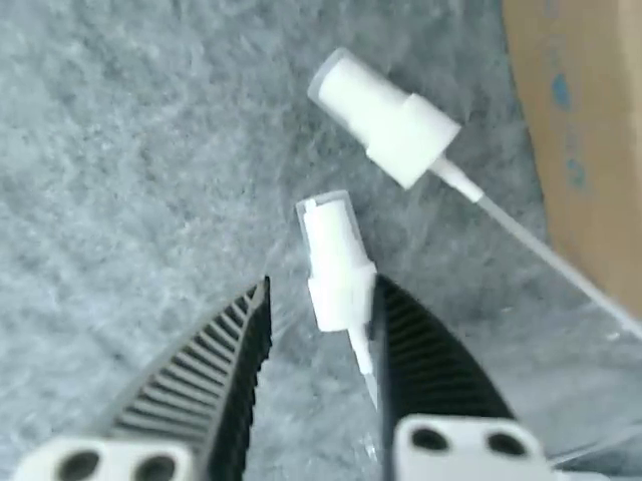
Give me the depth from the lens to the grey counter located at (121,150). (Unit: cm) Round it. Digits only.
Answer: 14
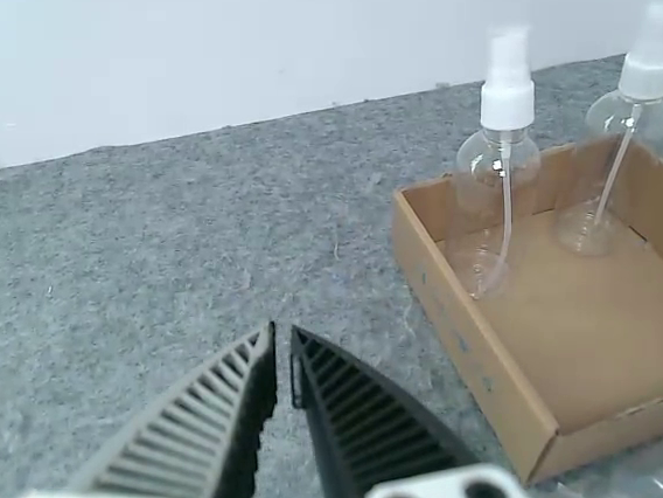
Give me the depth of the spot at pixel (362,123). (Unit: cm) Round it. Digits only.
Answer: 36
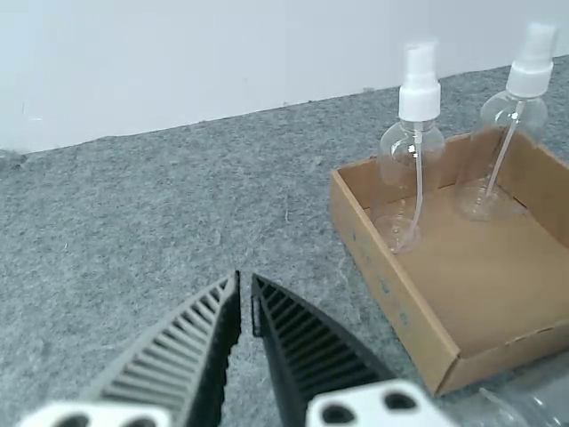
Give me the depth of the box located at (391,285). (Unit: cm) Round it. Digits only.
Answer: 22
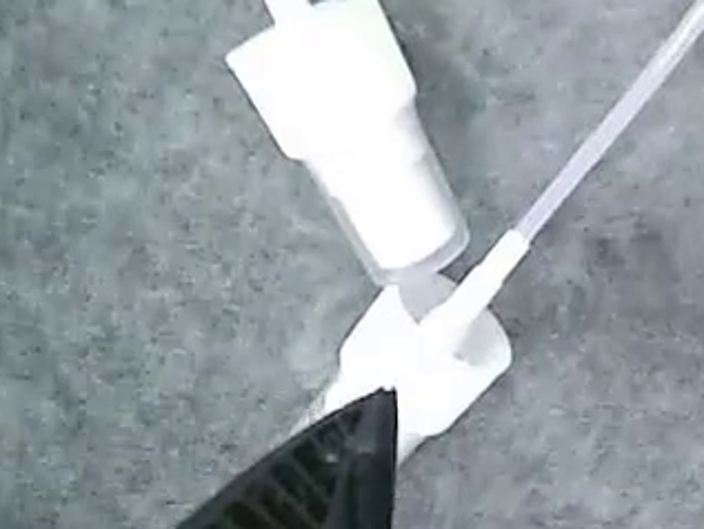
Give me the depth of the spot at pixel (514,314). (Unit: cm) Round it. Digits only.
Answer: 18
